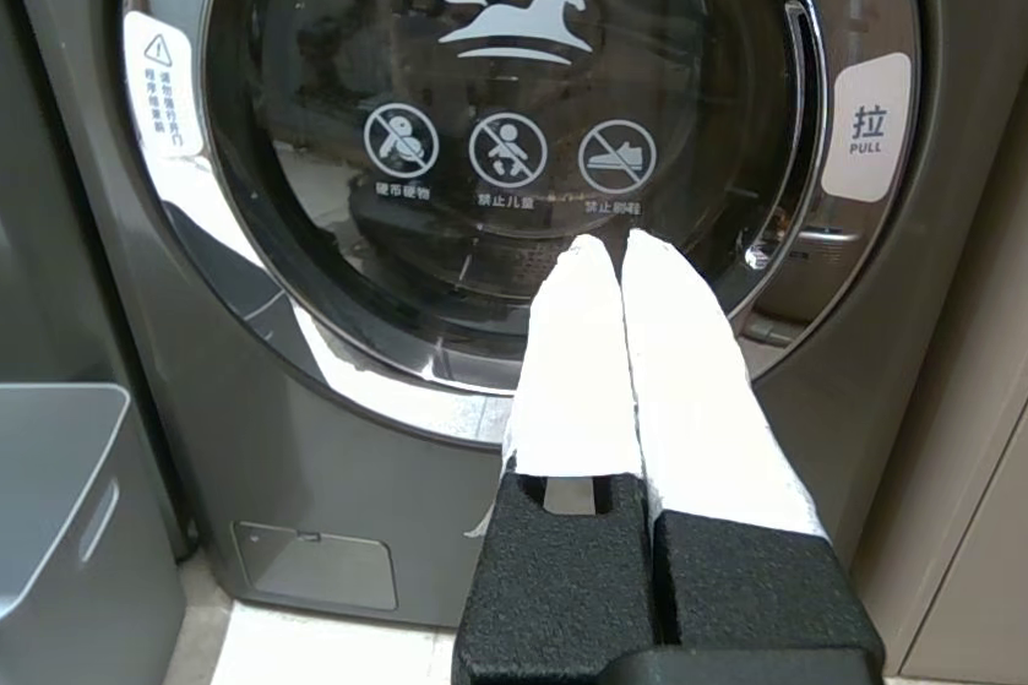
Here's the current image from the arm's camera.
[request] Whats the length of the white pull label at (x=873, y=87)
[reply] It's about 9.4 cm long.
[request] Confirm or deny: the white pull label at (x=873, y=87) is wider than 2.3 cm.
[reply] yes
